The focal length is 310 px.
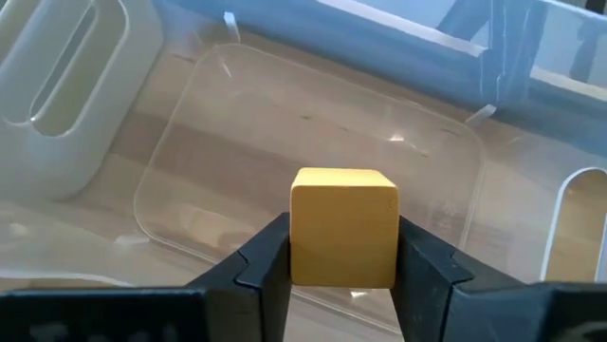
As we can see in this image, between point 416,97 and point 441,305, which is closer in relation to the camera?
point 441,305

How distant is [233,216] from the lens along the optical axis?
6.63 inches

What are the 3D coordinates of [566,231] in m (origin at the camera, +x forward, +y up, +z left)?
(0.171, -0.033, -0.145)

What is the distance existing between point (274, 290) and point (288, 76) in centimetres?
13.6

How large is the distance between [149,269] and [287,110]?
0.372ft

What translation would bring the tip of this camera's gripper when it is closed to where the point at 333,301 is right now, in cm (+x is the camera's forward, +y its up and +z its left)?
(5.2, -4.9, -0.2)

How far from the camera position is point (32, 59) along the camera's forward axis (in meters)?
0.177

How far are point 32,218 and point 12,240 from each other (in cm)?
1.4

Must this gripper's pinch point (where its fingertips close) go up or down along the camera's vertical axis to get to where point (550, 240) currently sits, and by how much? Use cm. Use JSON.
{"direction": "down", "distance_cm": 2.0}

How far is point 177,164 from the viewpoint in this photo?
6.79 inches

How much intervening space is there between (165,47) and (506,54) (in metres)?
0.185

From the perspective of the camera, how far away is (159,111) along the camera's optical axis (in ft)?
0.577

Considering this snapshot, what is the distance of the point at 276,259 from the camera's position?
0.240 feet

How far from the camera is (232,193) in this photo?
0.559ft

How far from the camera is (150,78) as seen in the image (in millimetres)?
178

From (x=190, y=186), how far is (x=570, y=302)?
16.6 cm

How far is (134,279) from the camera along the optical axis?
0.160 meters

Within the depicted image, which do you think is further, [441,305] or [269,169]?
[269,169]

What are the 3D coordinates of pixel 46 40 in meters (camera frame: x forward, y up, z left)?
(0.179, 0.077, 0.154)

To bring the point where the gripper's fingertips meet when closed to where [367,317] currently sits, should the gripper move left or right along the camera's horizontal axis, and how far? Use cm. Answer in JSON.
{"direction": "right", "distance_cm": 2.0}

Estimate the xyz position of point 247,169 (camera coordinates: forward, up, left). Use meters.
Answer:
(0.173, 0.001, 0.035)

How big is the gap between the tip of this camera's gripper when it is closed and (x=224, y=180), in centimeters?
8.6

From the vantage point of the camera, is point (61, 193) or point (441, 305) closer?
point (441, 305)

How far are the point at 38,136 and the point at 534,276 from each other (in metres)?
0.288

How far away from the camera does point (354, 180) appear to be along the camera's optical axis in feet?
0.302
